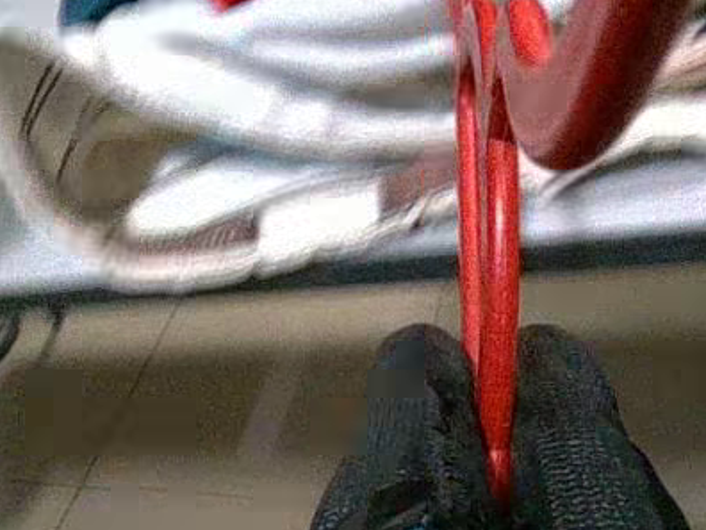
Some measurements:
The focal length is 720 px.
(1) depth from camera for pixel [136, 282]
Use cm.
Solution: Its depth is about 24.2 centimetres.
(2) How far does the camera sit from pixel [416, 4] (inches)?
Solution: Looks like 8.6 inches.
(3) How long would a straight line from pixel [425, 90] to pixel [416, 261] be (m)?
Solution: It's about 0.056 metres.
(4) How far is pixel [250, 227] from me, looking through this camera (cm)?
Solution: 25.1 centimetres.
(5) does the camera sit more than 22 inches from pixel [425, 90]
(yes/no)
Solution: no
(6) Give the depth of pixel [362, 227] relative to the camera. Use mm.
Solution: I'd estimate 232 millimetres.
